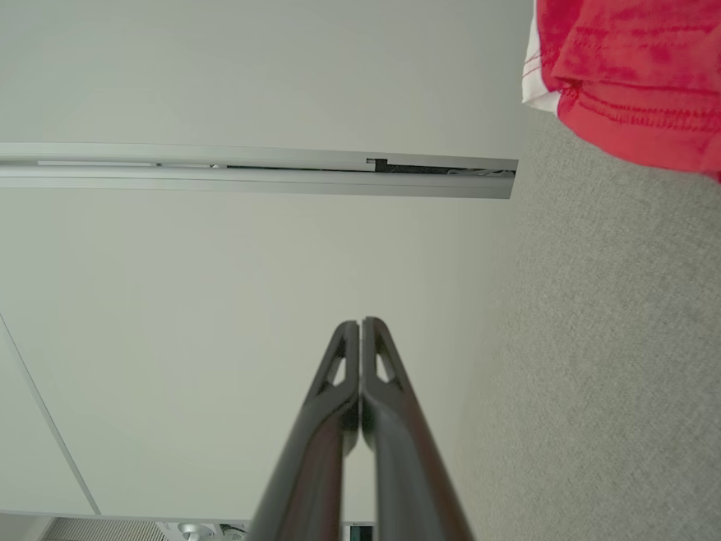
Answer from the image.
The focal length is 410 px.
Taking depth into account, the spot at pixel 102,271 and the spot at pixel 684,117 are 90.0 cm apart.
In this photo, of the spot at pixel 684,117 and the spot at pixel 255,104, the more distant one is the spot at pixel 255,104.
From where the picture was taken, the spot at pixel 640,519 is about 18.1 cm away.
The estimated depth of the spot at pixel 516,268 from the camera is 35.6 cm.
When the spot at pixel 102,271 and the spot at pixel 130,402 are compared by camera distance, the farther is the spot at pixel 130,402.
